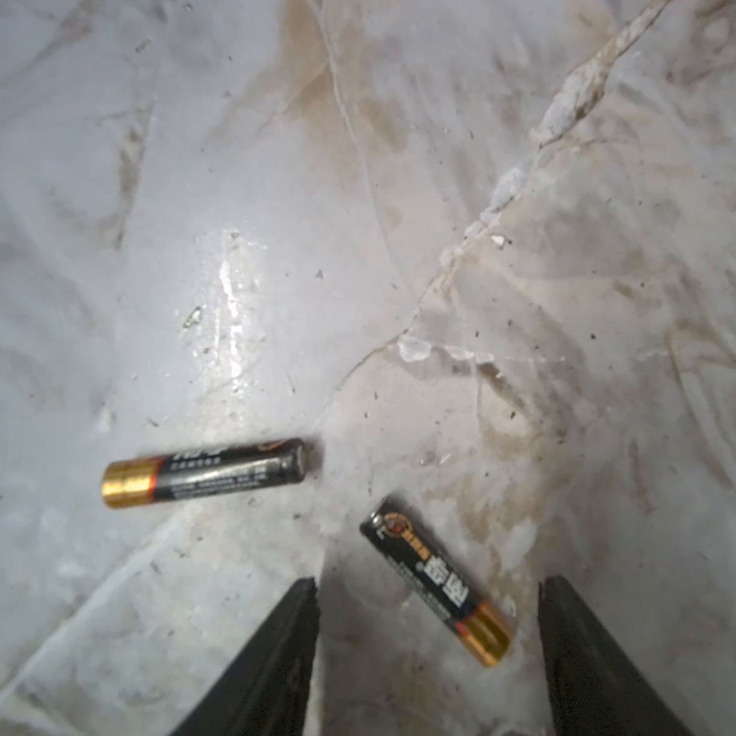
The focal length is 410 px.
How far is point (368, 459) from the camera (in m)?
0.10
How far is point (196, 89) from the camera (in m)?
0.11
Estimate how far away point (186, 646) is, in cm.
9.9
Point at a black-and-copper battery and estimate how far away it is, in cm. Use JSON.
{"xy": [405, 543], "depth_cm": 9.5}
